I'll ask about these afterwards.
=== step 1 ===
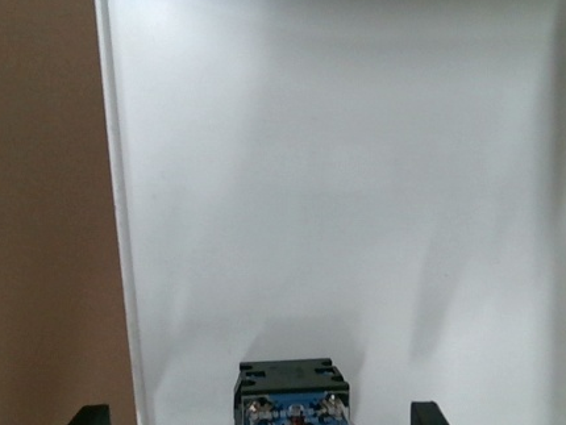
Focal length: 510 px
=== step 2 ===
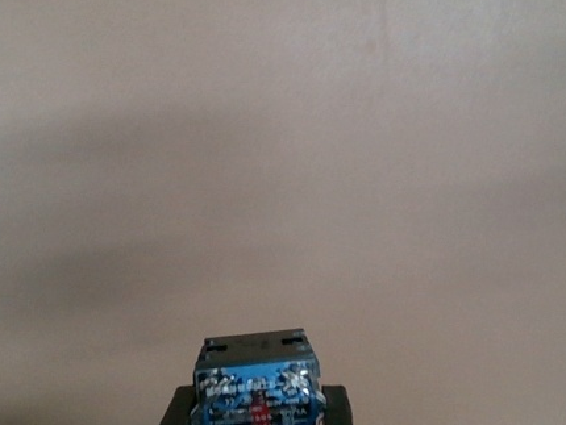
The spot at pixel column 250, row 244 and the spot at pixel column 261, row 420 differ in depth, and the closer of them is the spot at pixel column 261, row 420.
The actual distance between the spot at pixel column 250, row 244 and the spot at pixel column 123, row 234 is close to 9 cm.
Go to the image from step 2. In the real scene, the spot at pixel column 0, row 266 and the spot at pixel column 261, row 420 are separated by 32 cm, point to point.
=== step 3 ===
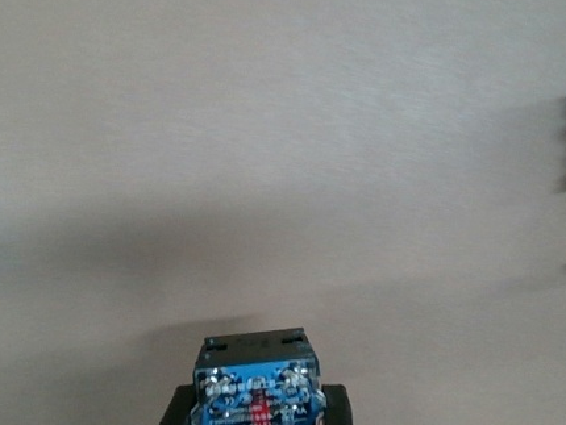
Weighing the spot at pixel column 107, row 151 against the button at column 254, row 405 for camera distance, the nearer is the button at column 254, row 405.
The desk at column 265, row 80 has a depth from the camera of 20 cm.
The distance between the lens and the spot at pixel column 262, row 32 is 20 cm.
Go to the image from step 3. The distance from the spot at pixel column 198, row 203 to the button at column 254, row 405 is 9 cm.
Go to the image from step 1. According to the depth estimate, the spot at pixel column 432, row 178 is 18 cm from the camera.
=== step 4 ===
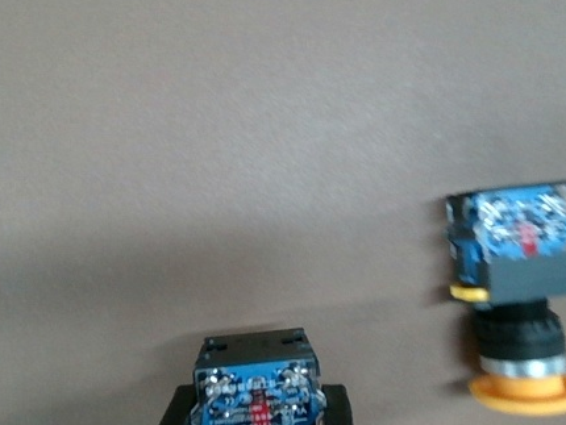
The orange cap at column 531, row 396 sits 17 cm from the camera.
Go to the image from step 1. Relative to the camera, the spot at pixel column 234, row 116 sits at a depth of 17 cm.
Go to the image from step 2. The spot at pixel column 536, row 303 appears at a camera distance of 42 cm.
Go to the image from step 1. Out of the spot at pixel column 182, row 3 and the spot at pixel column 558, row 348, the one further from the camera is the spot at pixel column 558, row 348.
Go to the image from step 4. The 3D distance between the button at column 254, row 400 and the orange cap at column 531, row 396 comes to 10 cm.
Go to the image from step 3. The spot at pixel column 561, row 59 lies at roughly 21 cm from the camera.
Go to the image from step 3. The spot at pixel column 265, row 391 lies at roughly 14 cm from the camera.
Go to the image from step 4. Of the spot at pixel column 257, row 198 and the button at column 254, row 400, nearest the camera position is the button at column 254, row 400.
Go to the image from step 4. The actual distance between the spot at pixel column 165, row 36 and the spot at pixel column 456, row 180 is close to 12 cm.
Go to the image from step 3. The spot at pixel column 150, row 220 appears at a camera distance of 21 cm.
